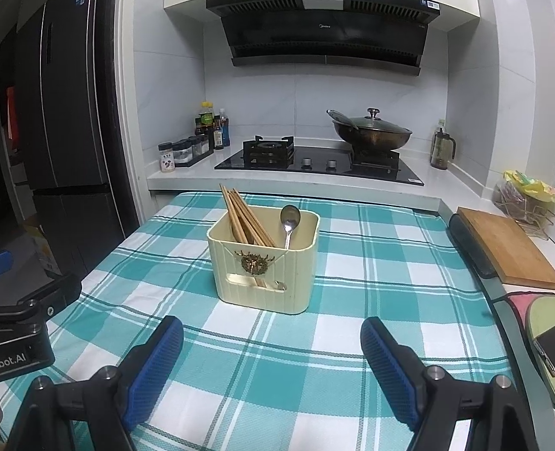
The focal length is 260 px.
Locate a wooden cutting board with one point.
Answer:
(507, 247)

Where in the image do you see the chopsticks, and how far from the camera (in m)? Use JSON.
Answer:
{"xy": [245, 219], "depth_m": 0.452}

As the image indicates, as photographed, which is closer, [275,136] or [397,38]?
[397,38]

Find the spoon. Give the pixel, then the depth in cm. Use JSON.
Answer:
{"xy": [289, 223], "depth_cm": 44.8}

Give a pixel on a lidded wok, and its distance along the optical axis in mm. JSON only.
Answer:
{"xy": [371, 131], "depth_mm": 833}

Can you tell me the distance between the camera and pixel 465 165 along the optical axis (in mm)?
878

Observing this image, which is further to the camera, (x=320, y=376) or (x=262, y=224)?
(x=262, y=224)

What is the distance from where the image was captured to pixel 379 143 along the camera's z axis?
0.862m

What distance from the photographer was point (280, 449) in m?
0.209

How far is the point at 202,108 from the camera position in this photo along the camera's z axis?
122.1 centimetres

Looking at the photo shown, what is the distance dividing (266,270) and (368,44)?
42.21 inches

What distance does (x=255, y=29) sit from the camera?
90.3 cm

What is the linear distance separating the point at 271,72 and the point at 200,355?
1.260 m

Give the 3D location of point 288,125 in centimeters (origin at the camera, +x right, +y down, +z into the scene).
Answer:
(5.7, -51.0, 126.7)

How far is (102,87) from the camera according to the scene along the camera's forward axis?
66.4cm

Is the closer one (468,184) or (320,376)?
(320,376)

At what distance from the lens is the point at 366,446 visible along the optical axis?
0.204m

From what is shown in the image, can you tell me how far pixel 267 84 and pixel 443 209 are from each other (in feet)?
3.256

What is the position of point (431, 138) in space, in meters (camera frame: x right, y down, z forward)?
(0.783, -0.458, 1.119)

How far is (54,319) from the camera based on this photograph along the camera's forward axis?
13.56 inches

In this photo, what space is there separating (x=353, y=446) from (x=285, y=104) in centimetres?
132.1
